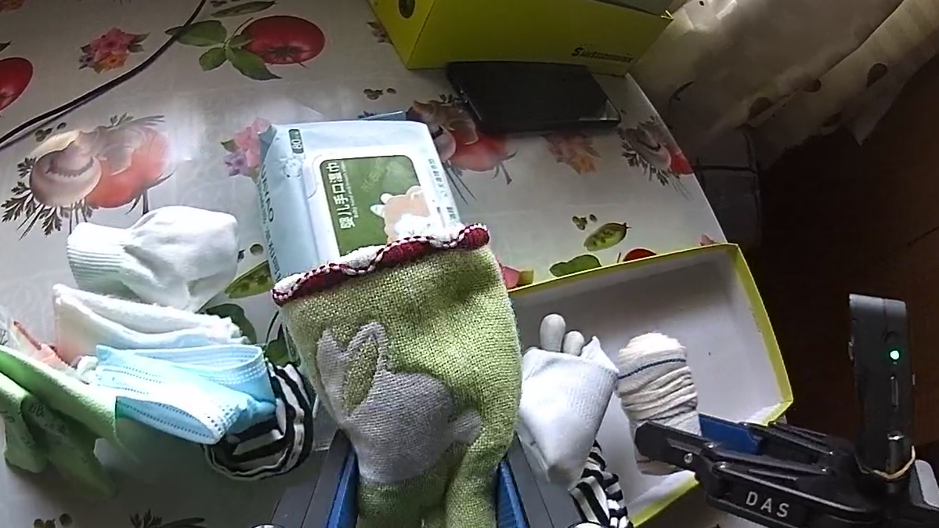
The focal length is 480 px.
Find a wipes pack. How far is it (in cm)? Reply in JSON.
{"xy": [338, 186], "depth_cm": 21.9}
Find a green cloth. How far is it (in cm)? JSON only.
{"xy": [404, 335], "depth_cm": 10.2}
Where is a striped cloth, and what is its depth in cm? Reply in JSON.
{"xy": [277, 445], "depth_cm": 20.3}
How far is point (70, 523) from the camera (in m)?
0.185
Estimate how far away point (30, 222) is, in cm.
22.3
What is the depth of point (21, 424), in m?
0.153
